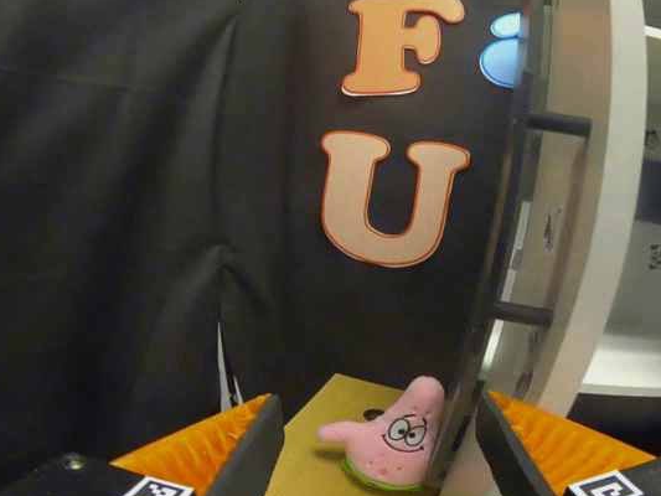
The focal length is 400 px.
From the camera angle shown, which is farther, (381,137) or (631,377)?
(381,137)

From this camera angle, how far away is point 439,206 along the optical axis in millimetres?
794

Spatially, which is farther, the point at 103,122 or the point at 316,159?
the point at 316,159

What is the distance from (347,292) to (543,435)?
79.0 cm

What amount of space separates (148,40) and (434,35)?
0.639 m

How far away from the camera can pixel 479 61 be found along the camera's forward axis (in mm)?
725

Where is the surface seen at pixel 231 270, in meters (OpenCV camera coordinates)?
(-0.238, 0.065, 0.929)

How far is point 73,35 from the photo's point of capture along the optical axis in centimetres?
51.3

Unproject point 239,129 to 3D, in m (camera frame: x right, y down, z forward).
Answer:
(-0.224, -0.316, 0.898)

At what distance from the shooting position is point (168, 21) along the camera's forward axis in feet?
2.289

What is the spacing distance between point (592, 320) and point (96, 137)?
30.35 inches

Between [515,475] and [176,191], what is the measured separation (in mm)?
846

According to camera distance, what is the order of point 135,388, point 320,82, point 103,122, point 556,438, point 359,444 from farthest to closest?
point 320,82 > point 135,388 > point 103,122 > point 359,444 > point 556,438

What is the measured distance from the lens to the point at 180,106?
0.787m

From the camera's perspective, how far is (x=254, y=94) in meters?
0.895

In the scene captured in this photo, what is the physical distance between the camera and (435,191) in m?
0.794

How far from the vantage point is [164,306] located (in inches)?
31.64

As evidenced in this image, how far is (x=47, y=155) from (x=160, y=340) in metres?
0.483

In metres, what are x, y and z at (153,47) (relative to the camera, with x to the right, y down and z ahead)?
(-0.394, -0.461, 0.680)

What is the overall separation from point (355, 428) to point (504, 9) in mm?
1001

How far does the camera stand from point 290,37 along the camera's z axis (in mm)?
886

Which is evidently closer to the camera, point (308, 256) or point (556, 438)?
point (556, 438)

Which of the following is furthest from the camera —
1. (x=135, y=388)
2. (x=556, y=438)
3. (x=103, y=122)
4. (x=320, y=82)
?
(x=320, y=82)
